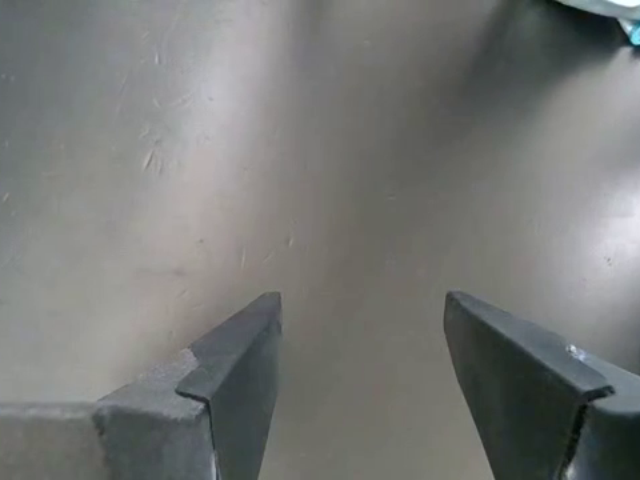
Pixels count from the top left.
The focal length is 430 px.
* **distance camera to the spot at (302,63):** 29.1cm.
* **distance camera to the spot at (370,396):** 24.9cm.
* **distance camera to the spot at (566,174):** 33.1cm.
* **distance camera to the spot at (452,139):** 30.9cm.
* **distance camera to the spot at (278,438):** 23.1cm.
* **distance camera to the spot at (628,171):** 34.9cm.
